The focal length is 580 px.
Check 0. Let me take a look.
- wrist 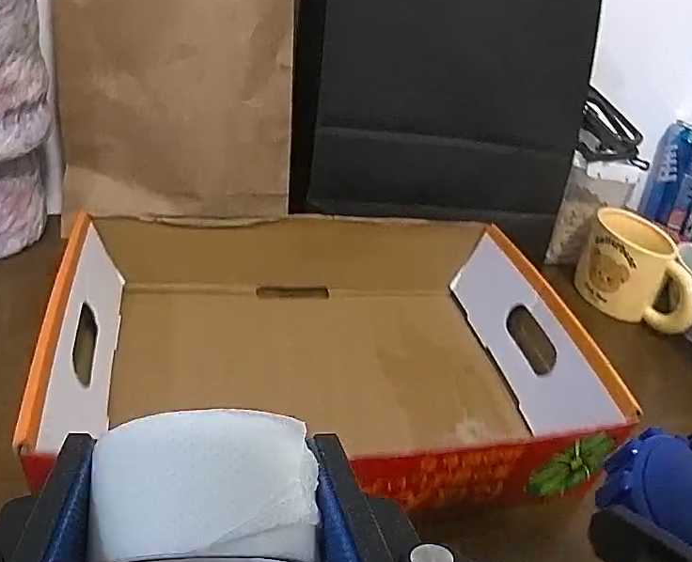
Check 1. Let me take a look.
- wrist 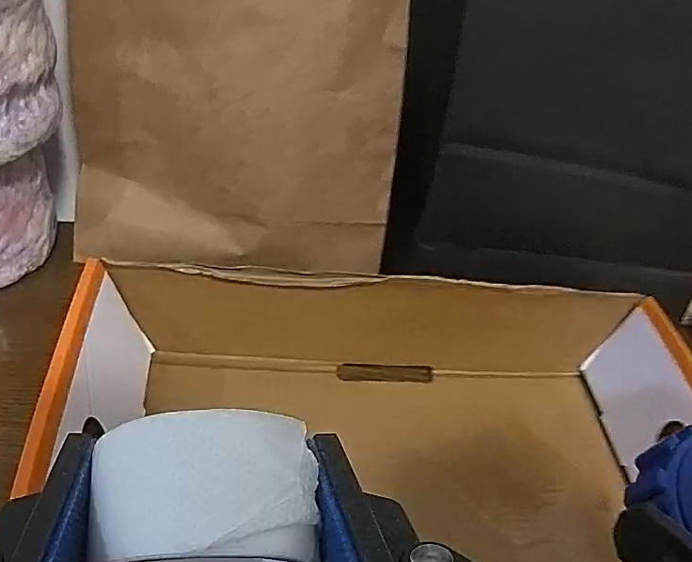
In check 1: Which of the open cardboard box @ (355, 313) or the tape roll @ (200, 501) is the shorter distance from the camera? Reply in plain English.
That would be the tape roll.

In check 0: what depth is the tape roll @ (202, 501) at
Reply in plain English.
Looks like 8.6 cm.

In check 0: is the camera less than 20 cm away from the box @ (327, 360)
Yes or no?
no

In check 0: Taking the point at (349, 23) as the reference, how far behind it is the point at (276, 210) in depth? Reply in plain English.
Around 9.5 cm, I think.

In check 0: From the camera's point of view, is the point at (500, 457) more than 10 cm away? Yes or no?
yes

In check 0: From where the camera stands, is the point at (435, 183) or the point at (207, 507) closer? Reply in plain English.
Going with the point at (207, 507).

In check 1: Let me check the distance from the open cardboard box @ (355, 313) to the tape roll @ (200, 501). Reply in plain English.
It comes to 21.9 cm.

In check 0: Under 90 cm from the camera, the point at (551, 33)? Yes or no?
yes

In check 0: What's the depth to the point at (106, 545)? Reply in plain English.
Maybe 8.4 cm.

